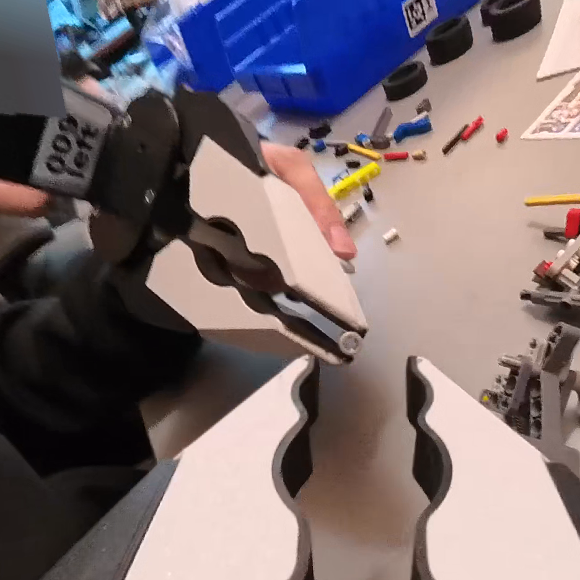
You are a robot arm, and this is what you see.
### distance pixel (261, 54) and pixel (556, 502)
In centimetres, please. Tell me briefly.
Roughly 71.9 cm in a straight line.

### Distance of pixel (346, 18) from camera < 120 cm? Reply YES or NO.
YES

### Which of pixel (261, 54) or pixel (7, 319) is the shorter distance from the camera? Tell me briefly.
Pixel (7, 319), by the look of it.

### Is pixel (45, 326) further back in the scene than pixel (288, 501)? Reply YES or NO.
YES

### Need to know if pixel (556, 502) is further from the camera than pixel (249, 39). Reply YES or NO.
NO

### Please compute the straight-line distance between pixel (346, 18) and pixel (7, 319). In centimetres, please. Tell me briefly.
~40.6 cm

